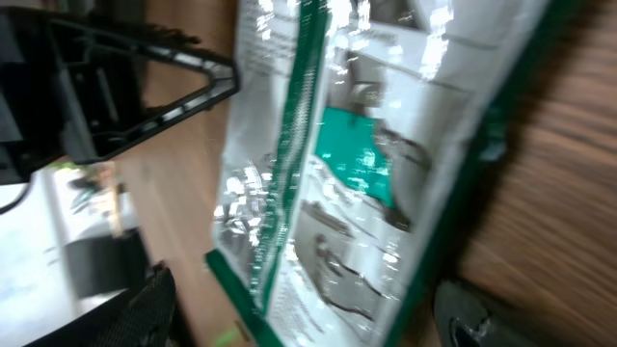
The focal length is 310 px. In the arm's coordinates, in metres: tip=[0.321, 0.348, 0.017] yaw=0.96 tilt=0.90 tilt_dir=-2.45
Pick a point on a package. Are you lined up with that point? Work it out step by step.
Package: pixel (376, 75)
Going straight down, the gripper lands at: (348, 267)
Error right in the image ≈ 0.007 m
Error up in the image ≈ 0.062 m
Image right, in the arm's axes = (cos(yaw), sin(yaw)) = (cos(0.96), sin(0.96)) = (0.574, 0.819)
Image up, in the arm's axes = (-sin(yaw), cos(yaw)) = (-0.819, 0.574)
Move = error right × image right + error up × image up = 0.007 × (0.574, 0.819) + 0.062 × (-0.819, 0.574) = (-0.047, 0.041) m
Goal = tip + move = (0.321, 0.348) + (-0.047, 0.041) = (0.274, 0.389) m
Length of the move = √((-0.047)² + 0.041²) = 0.062 m
Lined up (within 0.02 m)? 0.062 ≥ 0.02, so no
